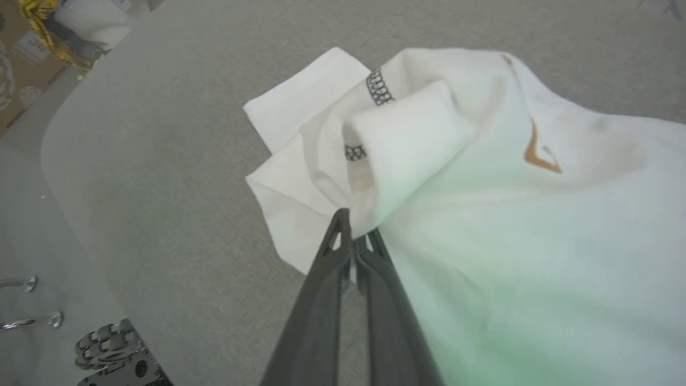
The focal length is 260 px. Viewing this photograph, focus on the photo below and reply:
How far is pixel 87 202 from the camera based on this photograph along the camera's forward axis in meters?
0.220

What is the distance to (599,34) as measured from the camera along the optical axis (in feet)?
0.597

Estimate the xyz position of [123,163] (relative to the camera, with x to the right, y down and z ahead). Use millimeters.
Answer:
(-194, -25, 226)

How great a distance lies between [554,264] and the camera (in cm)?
13.3

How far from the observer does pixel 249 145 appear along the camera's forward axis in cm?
19.9

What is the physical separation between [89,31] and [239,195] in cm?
143.6

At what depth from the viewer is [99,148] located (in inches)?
9.59

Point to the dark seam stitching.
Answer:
[379,85]

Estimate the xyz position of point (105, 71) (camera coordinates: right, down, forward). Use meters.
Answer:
(-0.281, -0.143, 0.297)

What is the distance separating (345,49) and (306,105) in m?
0.062

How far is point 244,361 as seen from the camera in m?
0.143

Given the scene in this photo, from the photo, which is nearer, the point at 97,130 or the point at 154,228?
the point at 154,228

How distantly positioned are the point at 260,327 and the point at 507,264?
137mm

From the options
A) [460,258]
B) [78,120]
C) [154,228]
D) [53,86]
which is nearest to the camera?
[460,258]

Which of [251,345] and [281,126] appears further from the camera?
[281,126]

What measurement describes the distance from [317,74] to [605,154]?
0.197 metres

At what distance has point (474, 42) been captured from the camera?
0.194 metres

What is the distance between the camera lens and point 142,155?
22.4 centimetres
